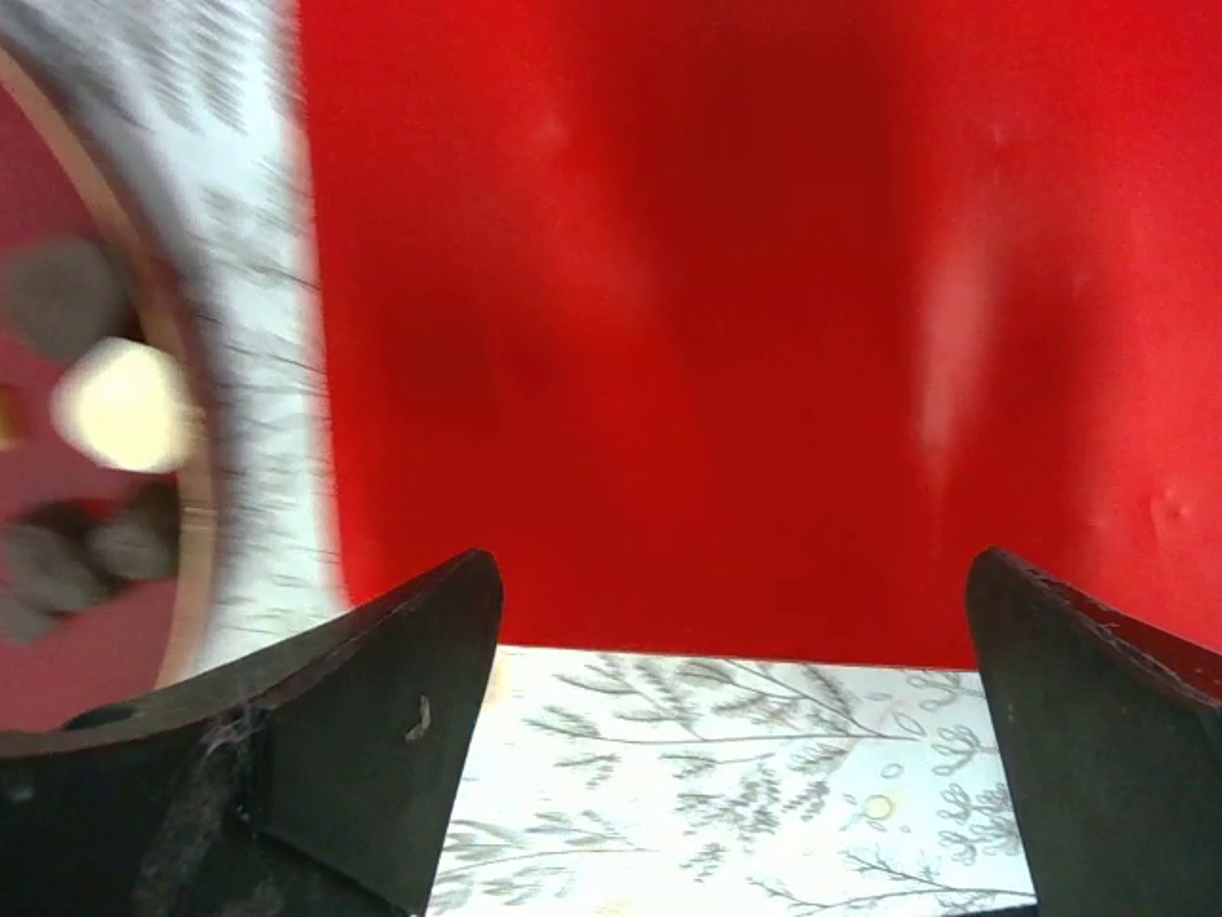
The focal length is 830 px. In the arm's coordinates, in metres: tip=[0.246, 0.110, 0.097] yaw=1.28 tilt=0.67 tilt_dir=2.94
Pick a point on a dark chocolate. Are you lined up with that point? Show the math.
Dark chocolate: at (130, 543)
Where the gripper would land if it went straight down: (740, 537)
Offset right in the picture ≈ -0.175 m
Offset up in the picture ≈ -0.017 m
Picture right, in the arm's axes = (cos(yaw), sin(yaw)) = (cos(1.28), sin(1.28)) = (0.287, 0.958)
Picture up, in the arm's axes = (-sin(yaw), cos(yaw)) = (-0.958, 0.287)
Move = offset right × picture right + offset up × picture up = -0.175 × (0.287, 0.958) + (-0.017) × (-0.958, 0.287) = (-0.034, -0.173) m
Target = tip + move = (0.246, 0.110) + (-0.034, -0.173) = (0.212, -0.063) m
Length of the move = √((-0.034)² + (-0.173)²) = 0.176 m
Lined up (within 0.02 m)? 0.176 ≥ 0.02, so no
